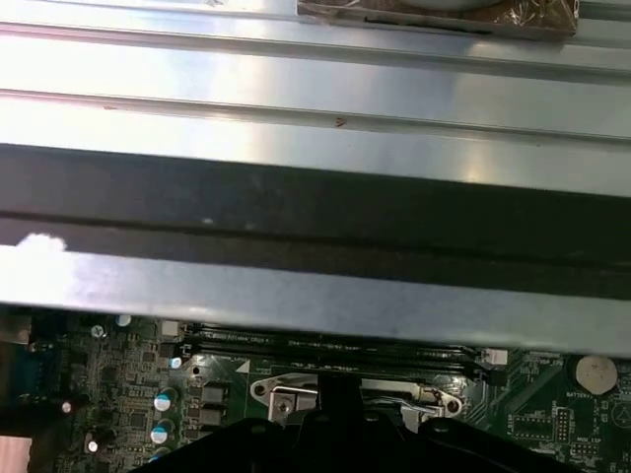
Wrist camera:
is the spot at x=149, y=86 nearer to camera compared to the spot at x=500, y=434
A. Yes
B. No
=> B. No
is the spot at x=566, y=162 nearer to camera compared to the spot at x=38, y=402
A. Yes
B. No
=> B. No
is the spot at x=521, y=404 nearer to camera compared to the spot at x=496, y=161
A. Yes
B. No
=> A. Yes
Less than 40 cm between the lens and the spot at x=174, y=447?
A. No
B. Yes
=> B. Yes
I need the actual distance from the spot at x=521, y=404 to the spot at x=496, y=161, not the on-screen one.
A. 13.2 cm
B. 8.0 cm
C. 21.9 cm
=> A. 13.2 cm
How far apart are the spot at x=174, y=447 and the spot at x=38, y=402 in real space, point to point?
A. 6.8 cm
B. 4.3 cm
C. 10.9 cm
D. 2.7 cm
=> A. 6.8 cm
